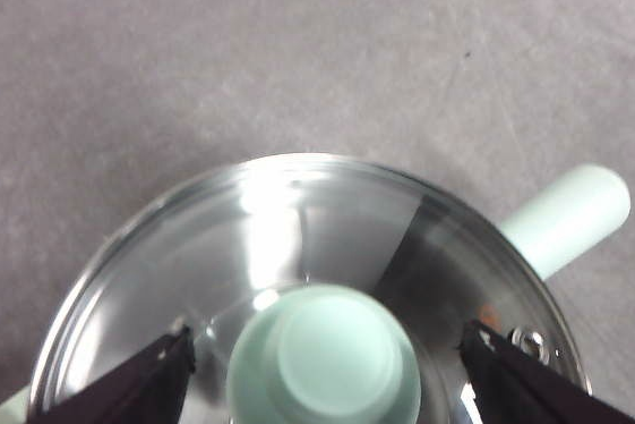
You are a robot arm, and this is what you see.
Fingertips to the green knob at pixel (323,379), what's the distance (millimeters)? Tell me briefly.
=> Looks like 14 millimetres.
